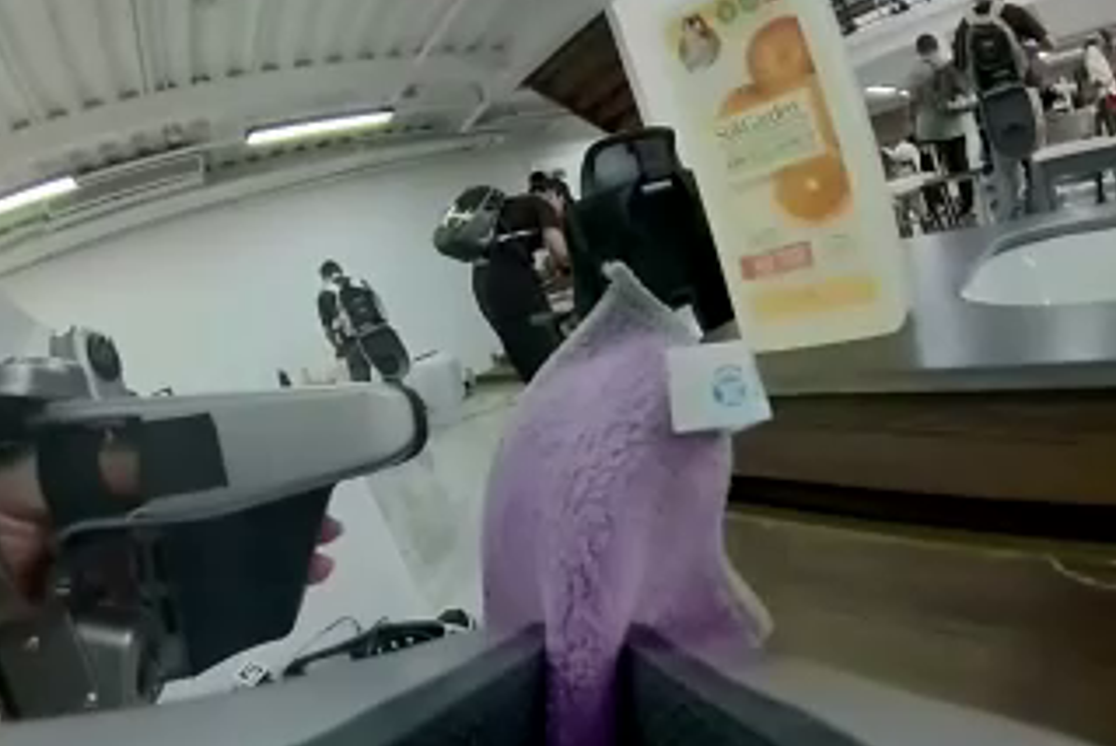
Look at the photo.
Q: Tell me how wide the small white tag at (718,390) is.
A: Just about 20 millimeters.
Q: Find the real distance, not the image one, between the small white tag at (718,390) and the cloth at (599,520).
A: My estimate is 37 millimeters.
